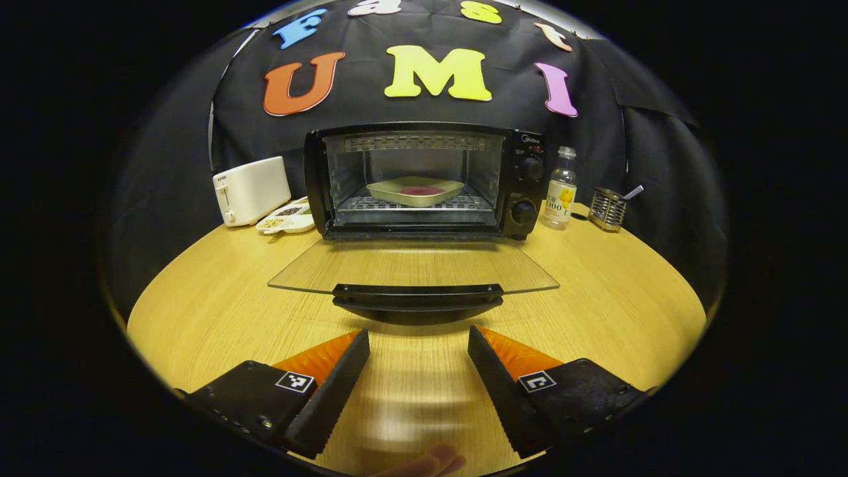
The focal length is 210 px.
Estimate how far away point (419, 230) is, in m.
0.29
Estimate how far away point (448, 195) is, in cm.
32.6
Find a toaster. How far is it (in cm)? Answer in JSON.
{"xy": [252, 186], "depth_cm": 35.0}
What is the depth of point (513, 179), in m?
0.25
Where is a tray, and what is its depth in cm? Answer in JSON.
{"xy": [384, 191], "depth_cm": 34.2}
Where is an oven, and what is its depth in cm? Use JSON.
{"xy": [419, 166], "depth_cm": 49.3}
